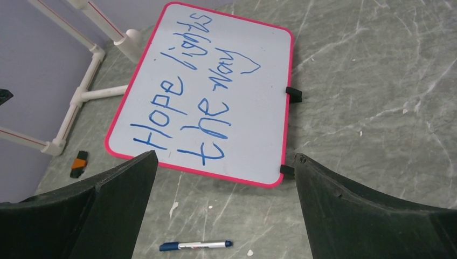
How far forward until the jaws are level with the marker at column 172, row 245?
Approx. 0.028m
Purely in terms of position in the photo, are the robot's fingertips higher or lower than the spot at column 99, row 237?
Higher
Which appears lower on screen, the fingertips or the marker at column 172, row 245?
The marker at column 172, row 245
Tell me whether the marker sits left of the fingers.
Yes
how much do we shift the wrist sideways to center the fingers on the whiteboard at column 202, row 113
Left by 0.046m
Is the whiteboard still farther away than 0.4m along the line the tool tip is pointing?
No
